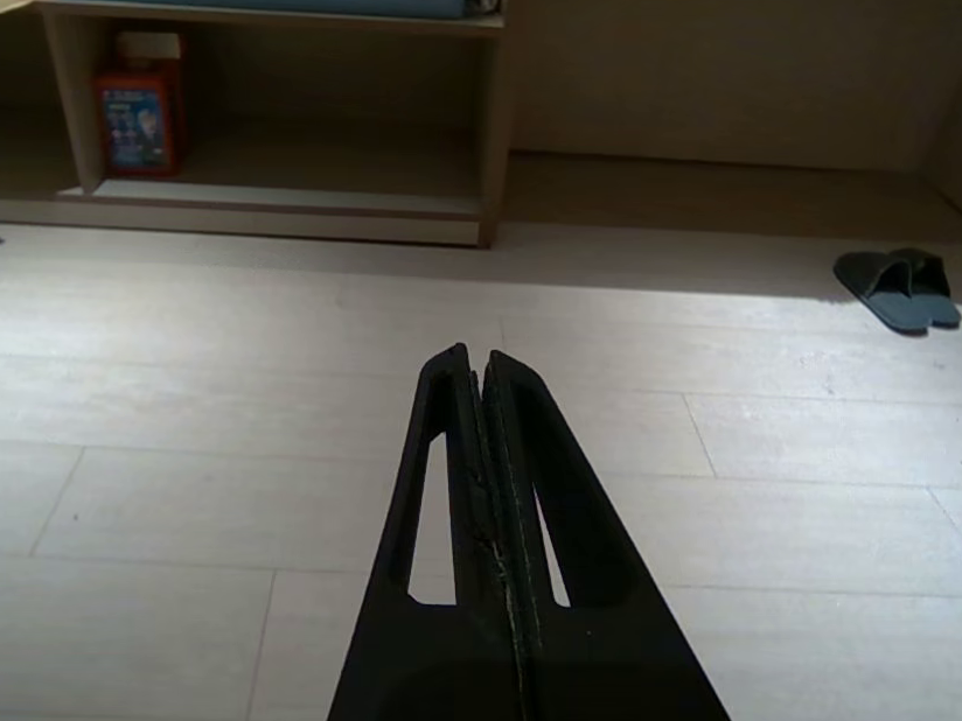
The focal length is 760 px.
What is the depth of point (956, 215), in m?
1.808
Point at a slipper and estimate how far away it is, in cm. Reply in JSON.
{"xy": [870, 271], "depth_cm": 149.2}
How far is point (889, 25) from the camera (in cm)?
176.5
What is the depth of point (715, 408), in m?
1.201
